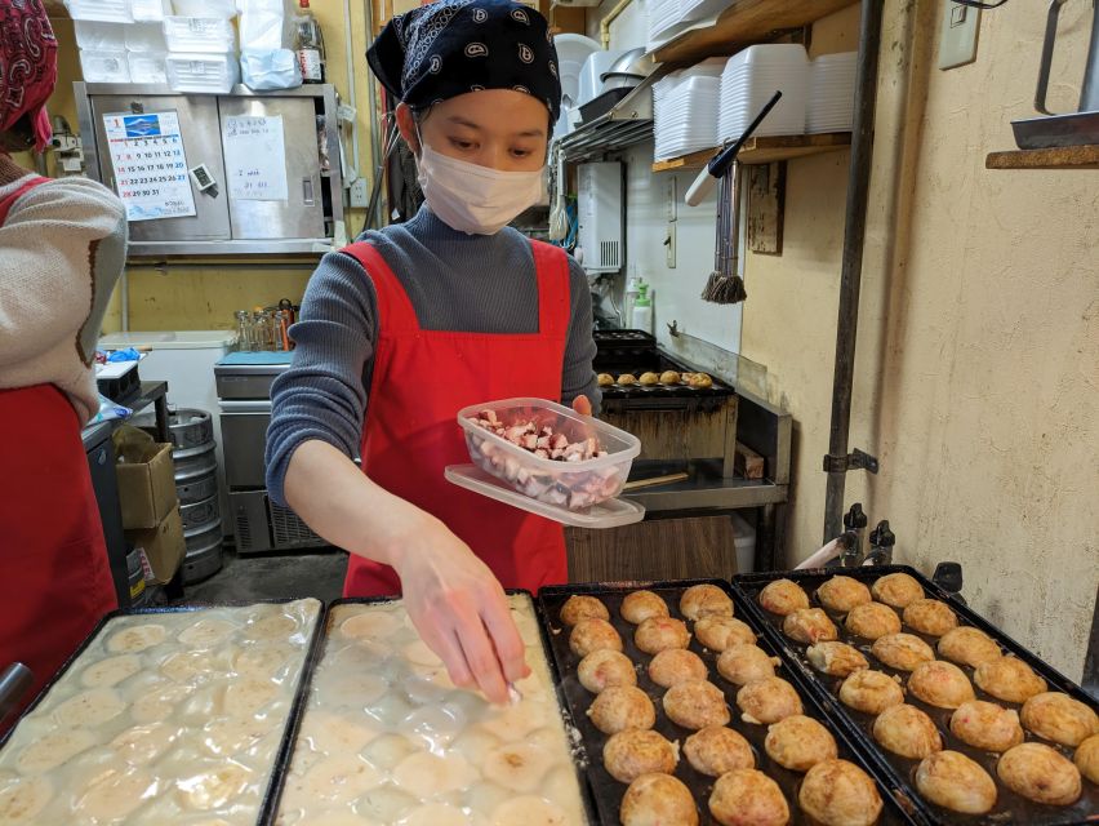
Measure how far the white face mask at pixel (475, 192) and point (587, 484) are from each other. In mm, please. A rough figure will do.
~343 millimeters
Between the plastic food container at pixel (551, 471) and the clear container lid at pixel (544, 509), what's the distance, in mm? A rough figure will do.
~37 millimeters
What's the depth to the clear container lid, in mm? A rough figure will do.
~939 millimeters
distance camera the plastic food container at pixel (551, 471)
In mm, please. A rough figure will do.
~948 millimeters
